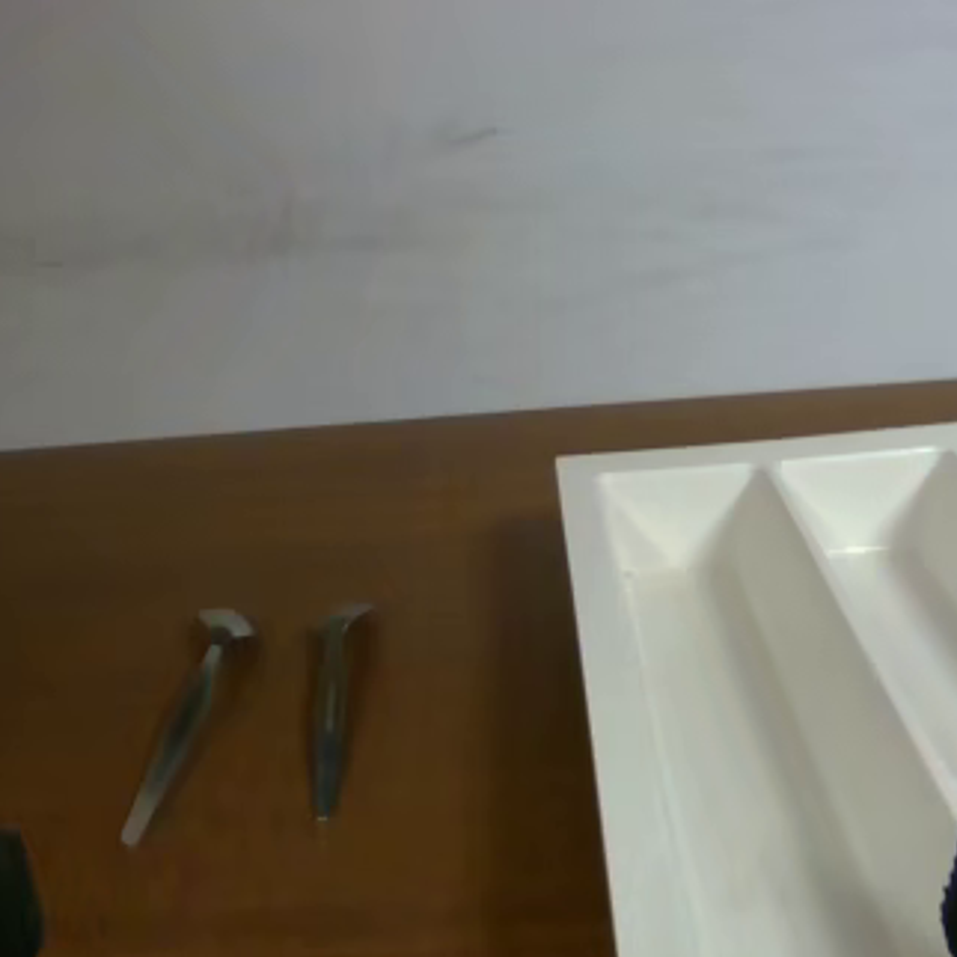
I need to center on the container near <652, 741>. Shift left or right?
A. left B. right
B.
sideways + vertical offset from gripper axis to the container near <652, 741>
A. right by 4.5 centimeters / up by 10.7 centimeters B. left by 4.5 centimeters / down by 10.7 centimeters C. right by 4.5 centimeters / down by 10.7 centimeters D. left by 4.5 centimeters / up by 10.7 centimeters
C.
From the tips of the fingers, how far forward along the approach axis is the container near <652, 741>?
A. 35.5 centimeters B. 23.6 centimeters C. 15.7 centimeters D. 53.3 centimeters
C.
